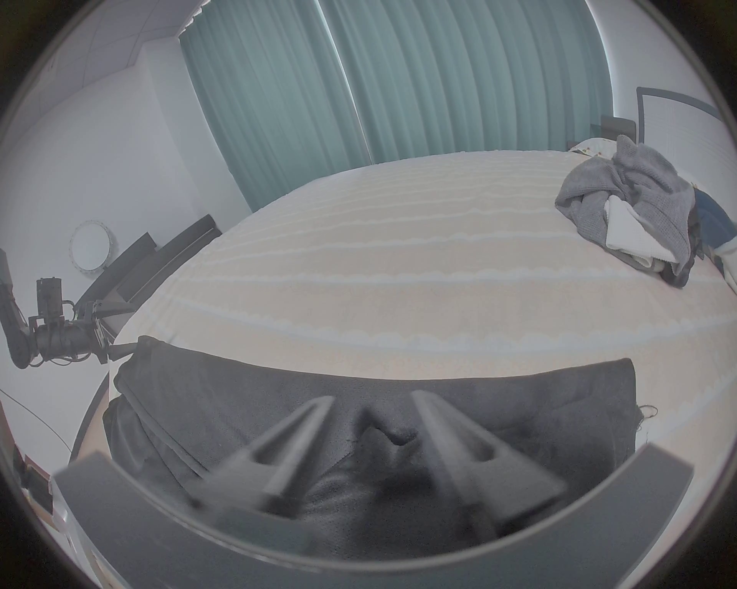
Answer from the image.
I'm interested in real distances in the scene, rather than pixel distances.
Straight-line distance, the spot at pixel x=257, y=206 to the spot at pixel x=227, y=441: 254 centimetres.
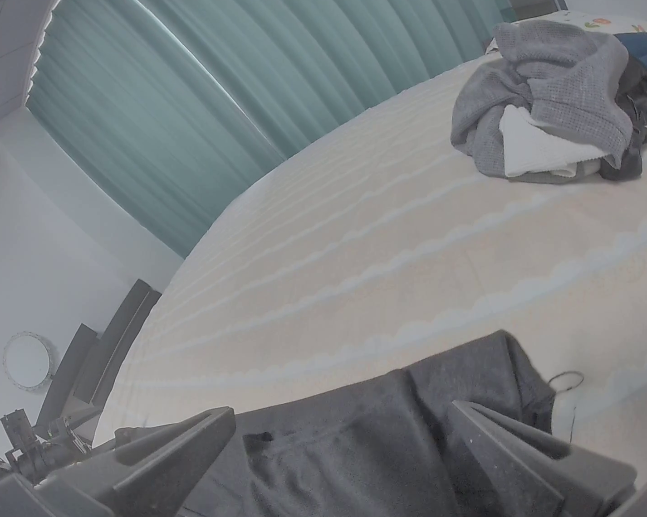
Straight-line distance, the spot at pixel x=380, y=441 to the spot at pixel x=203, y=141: 187 centimetres.
